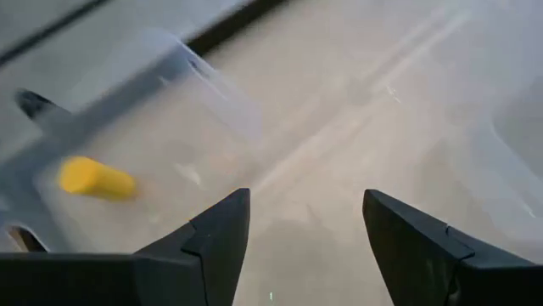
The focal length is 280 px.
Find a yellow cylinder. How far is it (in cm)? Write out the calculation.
Position in the image: (87, 178)
Edge pixels: (95, 195), (100, 163)
Span in pixels = √((100 - 95)² + (195 - 163)²) = 32 px
Actual span ≈ 2.7 cm
Distance = focal length × actual span / span in pixels = 280 × 2.7 / 32 = 23.6 cm
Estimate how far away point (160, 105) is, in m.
0.30
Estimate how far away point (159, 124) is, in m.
0.30
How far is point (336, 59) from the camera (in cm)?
31.2
